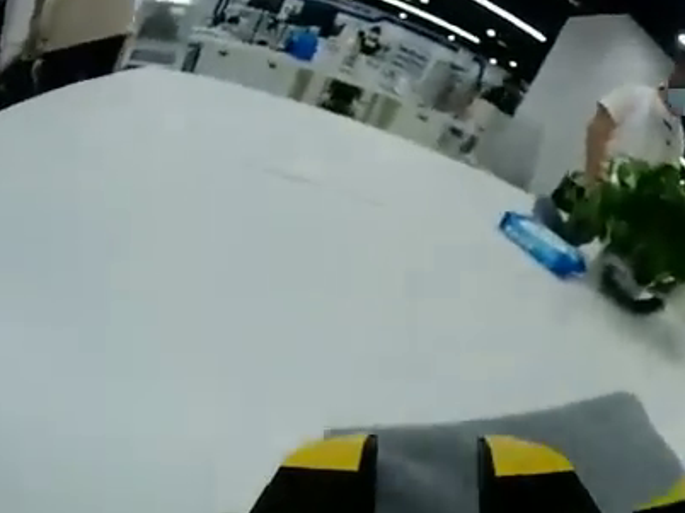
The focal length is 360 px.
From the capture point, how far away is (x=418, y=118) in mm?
2596

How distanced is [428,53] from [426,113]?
127.96 inches

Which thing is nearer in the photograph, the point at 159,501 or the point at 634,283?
the point at 159,501

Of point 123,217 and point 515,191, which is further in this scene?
point 515,191

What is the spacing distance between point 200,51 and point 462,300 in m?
2.56

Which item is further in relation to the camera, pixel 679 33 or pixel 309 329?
pixel 679 33

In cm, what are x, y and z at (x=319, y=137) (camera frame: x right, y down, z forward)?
(-5.4, -24.4, 72.0)

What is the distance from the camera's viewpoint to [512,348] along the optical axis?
0.31 meters

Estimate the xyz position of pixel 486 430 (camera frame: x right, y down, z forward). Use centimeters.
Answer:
(9.6, 12.0, 21.4)

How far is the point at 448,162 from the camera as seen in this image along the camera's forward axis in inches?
39.09

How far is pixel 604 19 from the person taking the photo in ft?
8.58

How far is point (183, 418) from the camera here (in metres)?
0.16

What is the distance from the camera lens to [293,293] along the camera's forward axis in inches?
11.04

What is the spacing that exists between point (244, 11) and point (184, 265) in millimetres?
5528

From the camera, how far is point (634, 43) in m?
2.29

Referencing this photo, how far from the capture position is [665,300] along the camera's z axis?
486 millimetres

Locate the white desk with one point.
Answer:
[169, 282]

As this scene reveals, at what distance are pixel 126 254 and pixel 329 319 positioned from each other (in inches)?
6.72

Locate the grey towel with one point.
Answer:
(542, 435)
